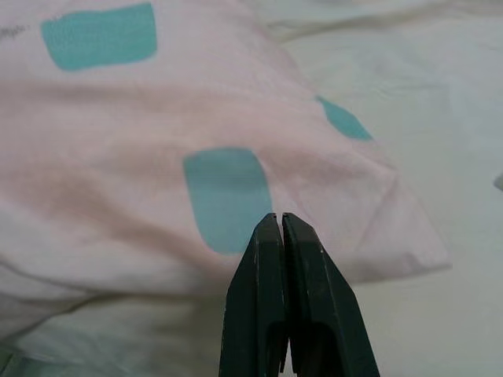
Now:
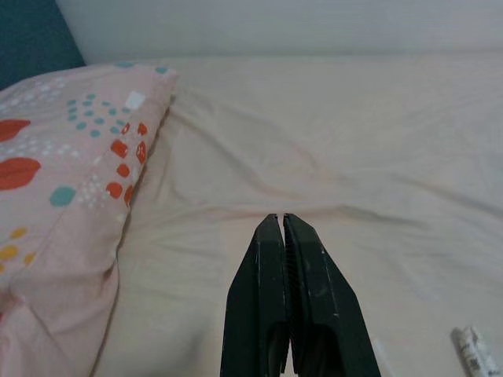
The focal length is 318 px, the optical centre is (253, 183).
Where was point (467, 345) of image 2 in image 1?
out of view
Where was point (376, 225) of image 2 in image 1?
out of view
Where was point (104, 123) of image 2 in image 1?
out of view
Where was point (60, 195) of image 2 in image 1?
out of view
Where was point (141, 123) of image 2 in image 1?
out of view
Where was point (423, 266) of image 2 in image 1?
out of view
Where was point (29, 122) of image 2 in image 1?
out of view
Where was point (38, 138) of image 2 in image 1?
out of view
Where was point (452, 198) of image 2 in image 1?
out of view
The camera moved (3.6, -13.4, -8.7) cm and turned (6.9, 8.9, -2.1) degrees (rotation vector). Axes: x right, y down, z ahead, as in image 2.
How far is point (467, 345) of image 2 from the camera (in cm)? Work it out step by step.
Match in image 1: out of view, so can't triangulate
Estimated depth ≈ 27.0 cm
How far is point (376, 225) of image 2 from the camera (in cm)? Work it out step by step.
Match in image 1: out of view, so can't triangulate
Estimated depth ≈ 36.9 cm
